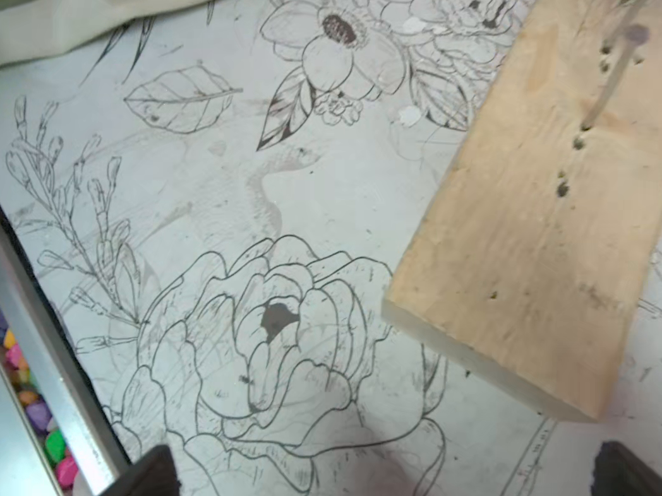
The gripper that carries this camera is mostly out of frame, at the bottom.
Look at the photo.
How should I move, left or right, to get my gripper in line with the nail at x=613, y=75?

Right

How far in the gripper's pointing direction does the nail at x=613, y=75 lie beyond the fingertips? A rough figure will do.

0.13 metres

